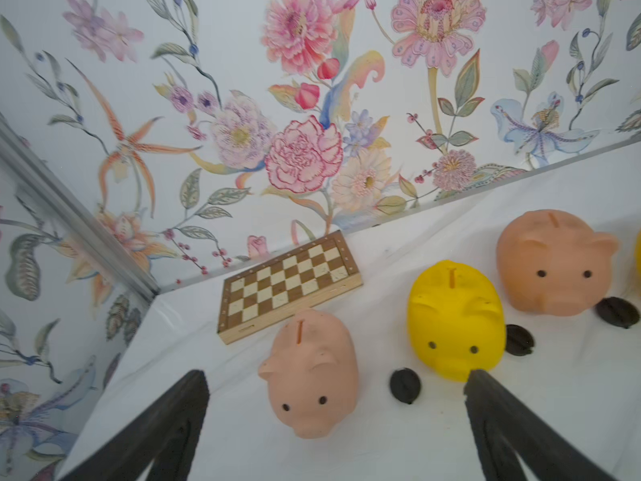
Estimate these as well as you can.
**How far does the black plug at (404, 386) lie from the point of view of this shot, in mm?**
302 mm.

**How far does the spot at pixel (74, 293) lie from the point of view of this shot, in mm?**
530 mm.

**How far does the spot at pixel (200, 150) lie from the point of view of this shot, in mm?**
500 mm.

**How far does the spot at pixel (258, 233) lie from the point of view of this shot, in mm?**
602 mm.

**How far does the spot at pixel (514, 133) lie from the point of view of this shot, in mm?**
507 mm.

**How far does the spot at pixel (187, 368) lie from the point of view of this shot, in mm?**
437 mm.

